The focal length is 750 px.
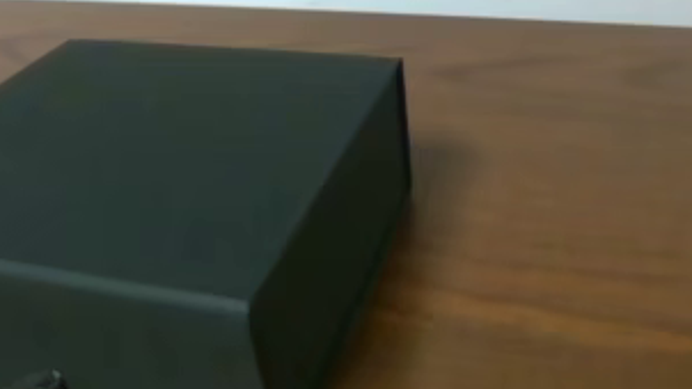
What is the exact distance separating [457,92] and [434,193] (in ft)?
0.390

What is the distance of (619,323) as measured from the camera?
32.6cm

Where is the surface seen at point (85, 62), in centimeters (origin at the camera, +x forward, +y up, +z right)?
(40.7, 7.0, -13.6)

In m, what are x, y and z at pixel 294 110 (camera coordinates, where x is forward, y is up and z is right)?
(0.342, 0.038, -0.022)

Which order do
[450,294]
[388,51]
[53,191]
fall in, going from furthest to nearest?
[388,51], [450,294], [53,191]

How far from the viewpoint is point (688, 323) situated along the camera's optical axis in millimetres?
320

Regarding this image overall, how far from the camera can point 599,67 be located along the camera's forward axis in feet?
1.701

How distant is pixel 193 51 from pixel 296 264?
0.174 metres

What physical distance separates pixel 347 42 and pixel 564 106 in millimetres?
196

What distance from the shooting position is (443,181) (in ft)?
1.403

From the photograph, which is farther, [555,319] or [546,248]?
[546,248]

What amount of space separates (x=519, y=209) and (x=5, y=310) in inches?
9.73

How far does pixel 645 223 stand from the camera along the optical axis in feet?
1.241

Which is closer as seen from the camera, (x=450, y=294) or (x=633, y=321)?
(x=633, y=321)

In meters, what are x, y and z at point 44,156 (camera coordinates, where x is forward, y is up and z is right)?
(0.334, 0.017, -0.128)

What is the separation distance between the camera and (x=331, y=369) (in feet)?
1.069

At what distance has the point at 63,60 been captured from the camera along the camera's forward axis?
16.27 inches

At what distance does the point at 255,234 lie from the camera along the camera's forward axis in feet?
0.895

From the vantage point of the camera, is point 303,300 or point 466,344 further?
point 466,344

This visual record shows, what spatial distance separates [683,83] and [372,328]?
29.7 centimetres

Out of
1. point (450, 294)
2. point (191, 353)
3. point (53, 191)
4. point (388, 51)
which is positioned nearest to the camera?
point (191, 353)

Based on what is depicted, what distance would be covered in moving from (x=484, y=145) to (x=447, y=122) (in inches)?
1.47

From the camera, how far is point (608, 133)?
0.448 m
